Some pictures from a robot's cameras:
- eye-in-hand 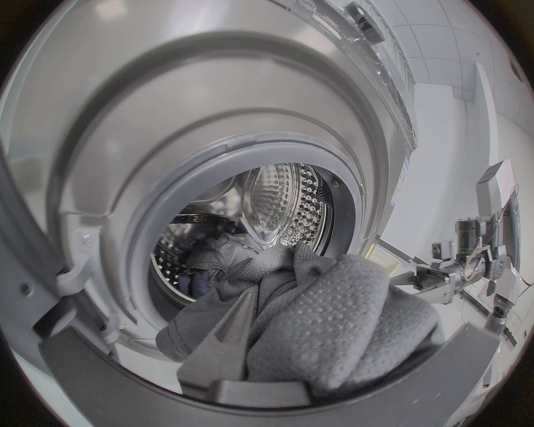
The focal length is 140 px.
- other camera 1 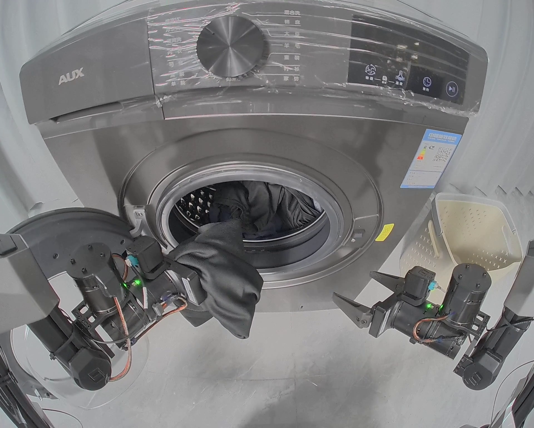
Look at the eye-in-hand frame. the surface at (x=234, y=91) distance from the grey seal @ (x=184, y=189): 7cm
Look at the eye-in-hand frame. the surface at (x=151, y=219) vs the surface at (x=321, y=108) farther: the surface at (x=321, y=108)
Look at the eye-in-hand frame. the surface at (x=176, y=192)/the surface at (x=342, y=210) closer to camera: the surface at (x=176, y=192)
